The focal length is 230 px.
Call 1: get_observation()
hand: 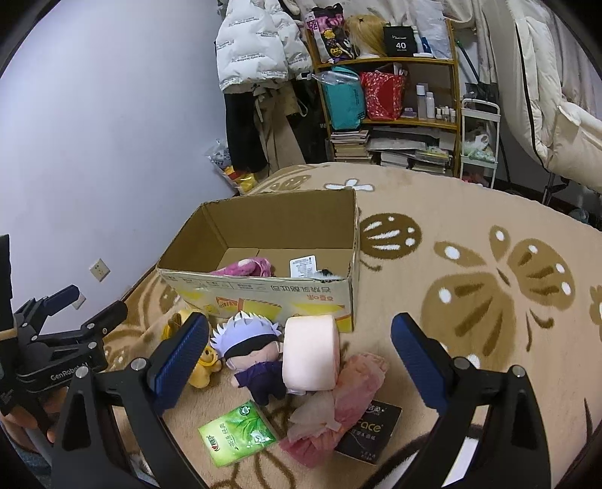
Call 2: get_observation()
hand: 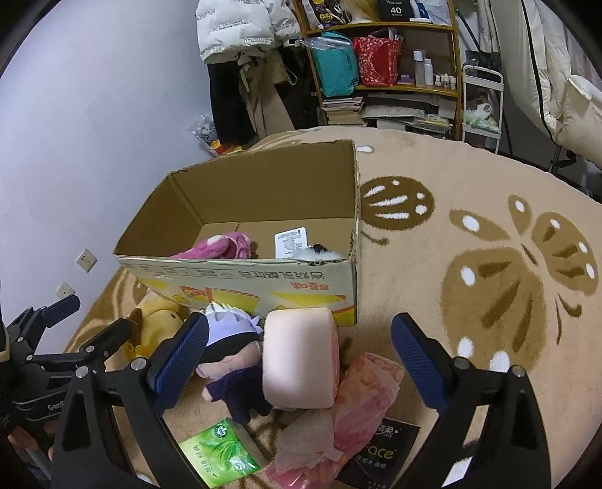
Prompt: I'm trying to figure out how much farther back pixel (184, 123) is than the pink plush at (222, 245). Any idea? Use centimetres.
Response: around 77.1 cm

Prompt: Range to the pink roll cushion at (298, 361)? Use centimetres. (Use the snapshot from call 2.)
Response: around 15.0 cm

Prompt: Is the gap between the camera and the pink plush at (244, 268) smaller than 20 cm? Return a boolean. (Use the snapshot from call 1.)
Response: false

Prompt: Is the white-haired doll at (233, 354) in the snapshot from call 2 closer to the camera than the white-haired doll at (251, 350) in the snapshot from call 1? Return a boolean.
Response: true

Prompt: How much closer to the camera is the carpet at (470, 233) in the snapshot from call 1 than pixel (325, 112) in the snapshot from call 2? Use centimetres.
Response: 67.8 cm

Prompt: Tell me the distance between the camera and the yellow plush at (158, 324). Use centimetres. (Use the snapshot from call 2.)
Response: around 19.1 cm

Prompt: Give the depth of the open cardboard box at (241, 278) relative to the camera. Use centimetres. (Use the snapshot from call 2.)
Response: around 15.8 cm

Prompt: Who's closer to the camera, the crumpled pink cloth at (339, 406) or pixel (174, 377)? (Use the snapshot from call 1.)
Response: pixel (174, 377)

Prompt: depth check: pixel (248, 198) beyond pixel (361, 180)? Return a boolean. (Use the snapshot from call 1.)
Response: false

